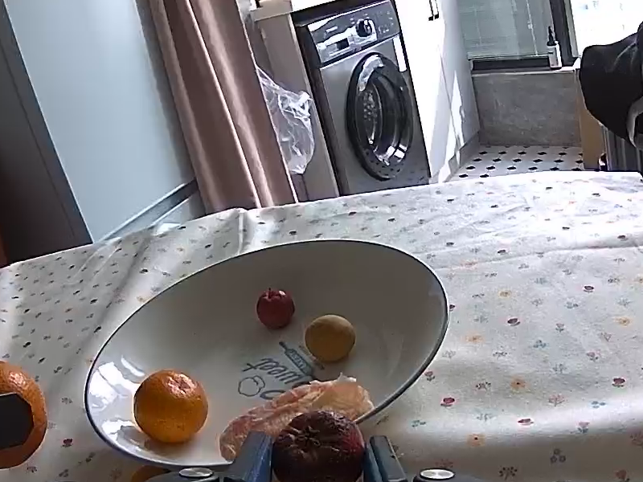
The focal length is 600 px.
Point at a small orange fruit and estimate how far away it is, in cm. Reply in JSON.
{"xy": [168, 398], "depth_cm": 29.8}
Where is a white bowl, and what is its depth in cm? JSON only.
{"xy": [204, 329], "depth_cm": 39.5}
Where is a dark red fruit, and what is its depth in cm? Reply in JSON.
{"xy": [320, 446], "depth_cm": 13.6}
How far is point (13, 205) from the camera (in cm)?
117.3
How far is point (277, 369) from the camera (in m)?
0.354
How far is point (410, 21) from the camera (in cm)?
213.0
